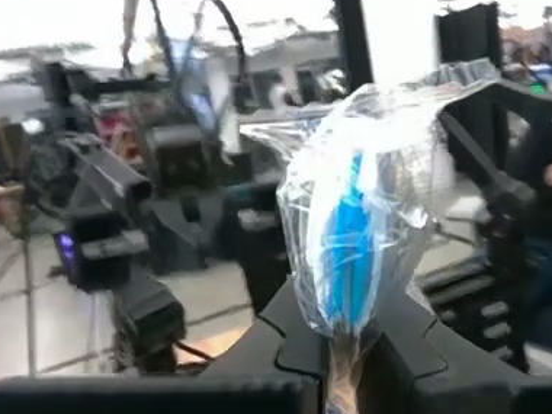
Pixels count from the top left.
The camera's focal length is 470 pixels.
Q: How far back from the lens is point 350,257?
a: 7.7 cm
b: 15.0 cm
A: a
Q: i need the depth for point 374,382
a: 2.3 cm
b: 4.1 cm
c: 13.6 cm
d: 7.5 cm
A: d
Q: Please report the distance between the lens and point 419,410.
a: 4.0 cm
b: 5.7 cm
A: b
